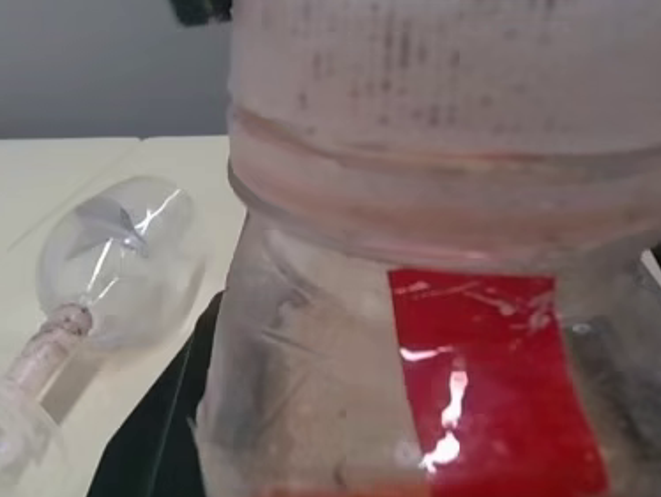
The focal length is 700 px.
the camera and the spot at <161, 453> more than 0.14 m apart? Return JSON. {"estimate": false}
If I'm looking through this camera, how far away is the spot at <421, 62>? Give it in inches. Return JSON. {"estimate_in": 2.5}
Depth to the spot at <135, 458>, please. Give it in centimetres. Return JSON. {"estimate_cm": 6.6}
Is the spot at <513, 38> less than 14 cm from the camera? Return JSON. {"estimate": true}
